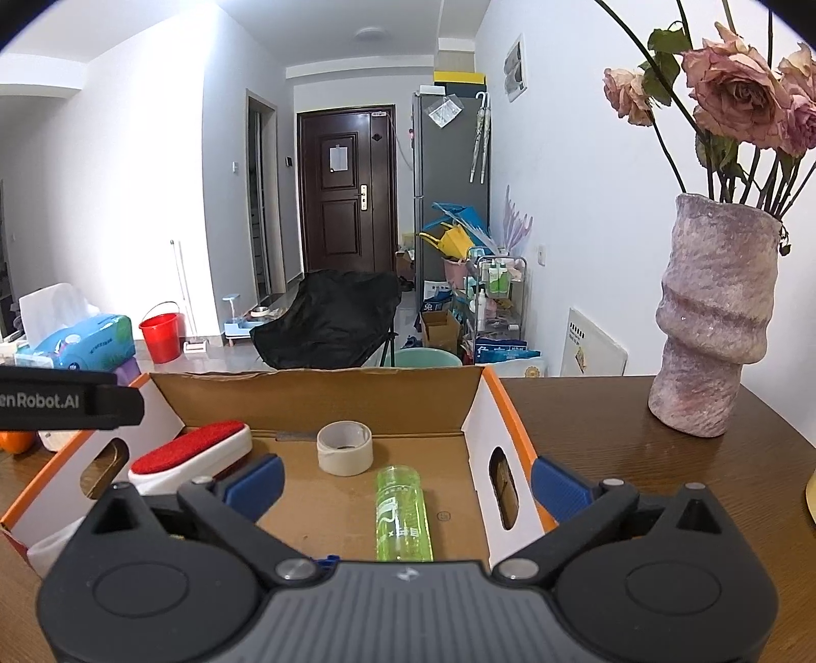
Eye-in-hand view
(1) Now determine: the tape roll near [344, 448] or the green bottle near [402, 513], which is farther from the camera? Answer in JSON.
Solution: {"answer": "tape roll"}
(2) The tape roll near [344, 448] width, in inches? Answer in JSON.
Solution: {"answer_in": 1.8}
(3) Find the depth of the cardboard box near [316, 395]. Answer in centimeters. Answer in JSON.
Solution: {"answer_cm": 32.2}
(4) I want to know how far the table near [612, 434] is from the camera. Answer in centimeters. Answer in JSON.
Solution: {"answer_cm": 33.7}
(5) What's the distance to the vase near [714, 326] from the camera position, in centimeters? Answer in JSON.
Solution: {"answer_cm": 26.5}
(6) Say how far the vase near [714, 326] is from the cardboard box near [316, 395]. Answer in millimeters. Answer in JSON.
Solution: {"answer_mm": 371}
